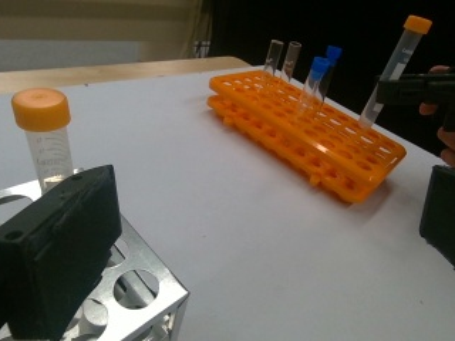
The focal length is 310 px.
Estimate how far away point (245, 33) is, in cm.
145.3
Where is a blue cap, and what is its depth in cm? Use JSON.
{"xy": [334, 51], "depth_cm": 35.7}
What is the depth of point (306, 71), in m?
1.296
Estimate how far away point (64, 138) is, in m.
0.139
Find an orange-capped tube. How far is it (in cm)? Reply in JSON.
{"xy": [39, 104], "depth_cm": 12.6}
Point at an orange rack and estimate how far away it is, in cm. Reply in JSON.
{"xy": [347, 157], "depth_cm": 33.5}
